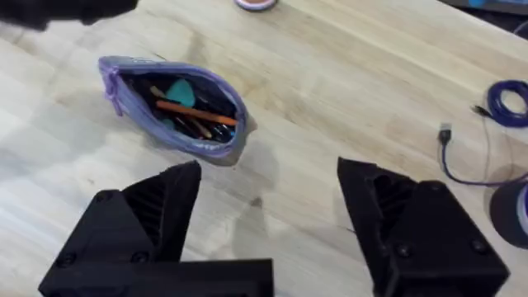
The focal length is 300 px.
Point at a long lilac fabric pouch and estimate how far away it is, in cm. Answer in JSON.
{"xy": [116, 65], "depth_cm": 36.7}
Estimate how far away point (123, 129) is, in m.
0.446
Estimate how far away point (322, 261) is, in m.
0.410
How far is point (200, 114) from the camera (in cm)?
41.1
